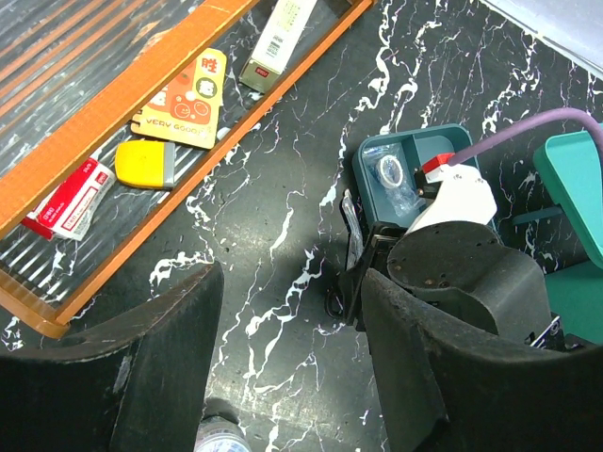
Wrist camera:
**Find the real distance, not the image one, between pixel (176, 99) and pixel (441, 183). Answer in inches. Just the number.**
10.2

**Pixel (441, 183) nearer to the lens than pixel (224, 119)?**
Yes

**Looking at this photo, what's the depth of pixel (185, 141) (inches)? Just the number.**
14.3

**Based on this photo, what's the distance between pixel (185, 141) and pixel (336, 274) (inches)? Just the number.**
8.3

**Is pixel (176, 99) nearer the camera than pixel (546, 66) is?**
Yes

